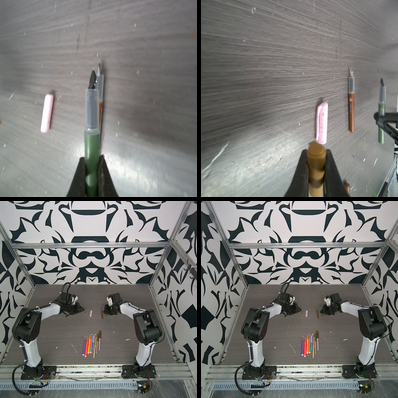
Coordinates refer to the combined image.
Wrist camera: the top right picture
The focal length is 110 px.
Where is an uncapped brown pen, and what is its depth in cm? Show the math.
Location: (351, 113)
Endpoints: (350, 70), (352, 132)
Size in the image = sqrt((352 - 350)**2 + (132 - 70)**2) = 62 px
Actual size ~ 12.3 cm
Distance from the camera = focal length * actual size / size in the image = 110 * 12.3 / 62 = 21.8 cm
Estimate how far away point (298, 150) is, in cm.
14.8
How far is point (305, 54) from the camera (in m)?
0.146
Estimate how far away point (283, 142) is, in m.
0.132
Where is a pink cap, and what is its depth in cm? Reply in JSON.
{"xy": [322, 124], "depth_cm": 16.3}
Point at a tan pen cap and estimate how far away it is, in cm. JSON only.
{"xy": [315, 149], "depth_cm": 7.2}
